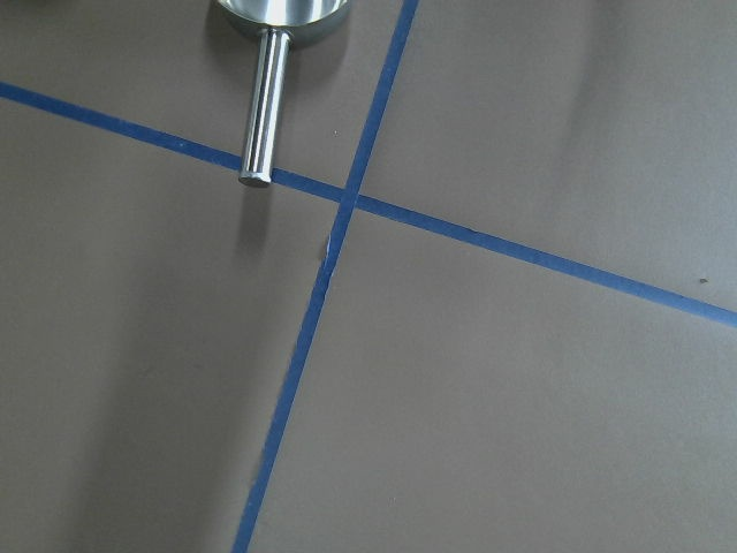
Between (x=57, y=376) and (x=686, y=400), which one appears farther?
(x=686, y=400)

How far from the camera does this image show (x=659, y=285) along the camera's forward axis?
1.235 ft

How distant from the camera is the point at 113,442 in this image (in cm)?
34.8

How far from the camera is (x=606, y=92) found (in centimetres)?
37.9

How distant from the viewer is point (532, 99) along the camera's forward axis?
375 millimetres

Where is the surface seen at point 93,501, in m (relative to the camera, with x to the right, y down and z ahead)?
(-0.180, 0.148, 0.346)

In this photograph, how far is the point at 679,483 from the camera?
1.221 feet

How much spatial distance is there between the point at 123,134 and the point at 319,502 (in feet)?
0.92

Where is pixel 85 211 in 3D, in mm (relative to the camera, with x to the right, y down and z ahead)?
(-188, -42, 352)

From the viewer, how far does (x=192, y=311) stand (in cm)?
35.5

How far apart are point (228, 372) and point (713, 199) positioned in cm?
36.2

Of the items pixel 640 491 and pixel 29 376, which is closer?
pixel 29 376

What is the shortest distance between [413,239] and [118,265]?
0.20m

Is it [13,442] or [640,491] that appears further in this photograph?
[640,491]

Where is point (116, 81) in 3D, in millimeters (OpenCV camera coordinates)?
(-170, -130, 357)

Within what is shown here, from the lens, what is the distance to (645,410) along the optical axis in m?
0.37

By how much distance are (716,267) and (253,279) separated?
12.87 inches

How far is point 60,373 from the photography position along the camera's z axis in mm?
347

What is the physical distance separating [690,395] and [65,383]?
0.43 metres

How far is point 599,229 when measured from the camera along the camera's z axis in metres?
0.38

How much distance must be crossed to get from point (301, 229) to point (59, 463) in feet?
0.72
